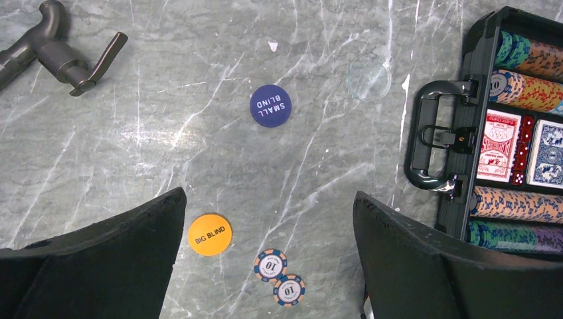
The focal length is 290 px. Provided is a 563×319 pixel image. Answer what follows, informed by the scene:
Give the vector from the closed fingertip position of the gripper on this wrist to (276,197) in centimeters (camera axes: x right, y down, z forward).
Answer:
(0.1, 2.5, 19.0)

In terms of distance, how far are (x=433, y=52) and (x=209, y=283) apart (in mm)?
402

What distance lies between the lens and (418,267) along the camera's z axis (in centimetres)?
7.7

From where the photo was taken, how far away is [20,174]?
0.911 ft

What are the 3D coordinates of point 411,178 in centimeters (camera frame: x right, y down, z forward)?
(16.7, 2.2, 36.3)

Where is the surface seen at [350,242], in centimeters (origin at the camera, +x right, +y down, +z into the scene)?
(8.9, 10.4, 36.6)

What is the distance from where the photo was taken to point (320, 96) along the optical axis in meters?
0.34

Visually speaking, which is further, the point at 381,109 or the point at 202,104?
the point at 381,109

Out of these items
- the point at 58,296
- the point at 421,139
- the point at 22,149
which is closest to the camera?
the point at 58,296

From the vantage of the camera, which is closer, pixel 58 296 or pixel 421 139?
pixel 58 296

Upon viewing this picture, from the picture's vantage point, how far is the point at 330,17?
336mm

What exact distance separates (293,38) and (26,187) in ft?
1.04

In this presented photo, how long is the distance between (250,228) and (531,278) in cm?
30.5

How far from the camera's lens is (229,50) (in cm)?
31.3

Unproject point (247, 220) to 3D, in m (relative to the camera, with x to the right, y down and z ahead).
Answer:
(-0.038, 0.068, 0.333)

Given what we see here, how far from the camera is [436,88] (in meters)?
0.35

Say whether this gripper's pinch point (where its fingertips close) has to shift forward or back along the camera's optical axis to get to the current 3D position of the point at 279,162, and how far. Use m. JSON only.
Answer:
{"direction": "forward", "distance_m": 0.187}

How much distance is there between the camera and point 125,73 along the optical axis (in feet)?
0.96

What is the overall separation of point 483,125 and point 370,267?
12.31 inches

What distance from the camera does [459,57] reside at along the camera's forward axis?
15.00 inches

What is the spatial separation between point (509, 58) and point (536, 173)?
167 mm

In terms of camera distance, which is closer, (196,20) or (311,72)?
(196,20)

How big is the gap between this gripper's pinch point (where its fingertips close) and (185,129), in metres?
0.19

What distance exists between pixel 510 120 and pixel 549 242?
0.17 m

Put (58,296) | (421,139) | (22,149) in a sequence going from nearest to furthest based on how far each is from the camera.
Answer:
(58,296) → (22,149) → (421,139)

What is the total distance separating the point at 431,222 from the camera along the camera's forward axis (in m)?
0.39

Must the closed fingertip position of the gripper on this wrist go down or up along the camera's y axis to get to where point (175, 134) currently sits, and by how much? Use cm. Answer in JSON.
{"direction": "up", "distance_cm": 4.6}
